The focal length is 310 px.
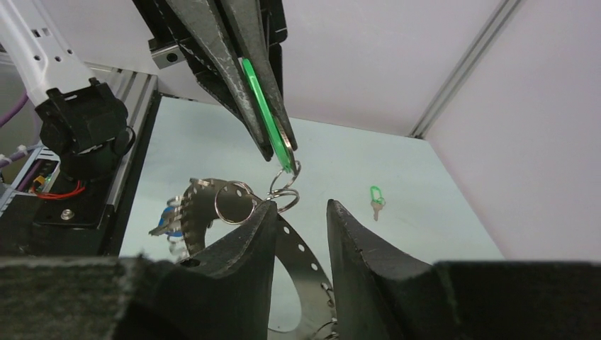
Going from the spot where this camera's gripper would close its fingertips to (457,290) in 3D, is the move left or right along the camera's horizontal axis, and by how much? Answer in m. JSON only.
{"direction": "right", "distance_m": 0.017}

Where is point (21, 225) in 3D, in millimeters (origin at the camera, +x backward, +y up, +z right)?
(-376, -68, -350)

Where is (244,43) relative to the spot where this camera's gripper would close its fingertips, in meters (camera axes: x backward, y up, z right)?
(0.025, 0.069, -0.023)

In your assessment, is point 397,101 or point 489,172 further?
point 397,101

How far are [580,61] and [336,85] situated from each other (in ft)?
1.554

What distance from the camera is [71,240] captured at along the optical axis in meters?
0.383

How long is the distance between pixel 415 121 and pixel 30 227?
0.880 m

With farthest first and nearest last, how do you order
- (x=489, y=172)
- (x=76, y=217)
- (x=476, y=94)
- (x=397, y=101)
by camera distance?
(x=397, y=101) → (x=476, y=94) → (x=489, y=172) → (x=76, y=217)

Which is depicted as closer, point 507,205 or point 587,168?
point 587,168

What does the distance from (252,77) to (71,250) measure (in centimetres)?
39.2

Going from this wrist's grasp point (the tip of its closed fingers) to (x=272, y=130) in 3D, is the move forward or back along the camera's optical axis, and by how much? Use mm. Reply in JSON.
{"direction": "back", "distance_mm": 22}

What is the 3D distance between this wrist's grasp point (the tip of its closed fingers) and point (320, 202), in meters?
0.435

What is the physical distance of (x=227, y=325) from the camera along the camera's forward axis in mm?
59

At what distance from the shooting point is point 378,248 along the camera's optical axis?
8.6cm

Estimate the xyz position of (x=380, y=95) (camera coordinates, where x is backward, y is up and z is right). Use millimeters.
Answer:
(-816, 202, 209)

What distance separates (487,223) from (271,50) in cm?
68.5

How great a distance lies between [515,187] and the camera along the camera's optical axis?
0.625 m

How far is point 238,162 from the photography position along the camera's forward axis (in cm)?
57.7

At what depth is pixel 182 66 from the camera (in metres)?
0.681

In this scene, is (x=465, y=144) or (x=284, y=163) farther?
(x=465, y=144)

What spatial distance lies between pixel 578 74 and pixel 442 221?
35.8 centimetres

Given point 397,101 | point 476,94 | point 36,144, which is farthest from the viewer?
point 397,101

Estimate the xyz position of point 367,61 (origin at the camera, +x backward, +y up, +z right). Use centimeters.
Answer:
(-74.0, 26.6, 15.7)

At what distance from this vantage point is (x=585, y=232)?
50.6 cm

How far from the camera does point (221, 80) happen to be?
16.4cm

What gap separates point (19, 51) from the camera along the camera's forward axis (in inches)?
13.02

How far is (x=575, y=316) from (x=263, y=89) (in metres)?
0.118
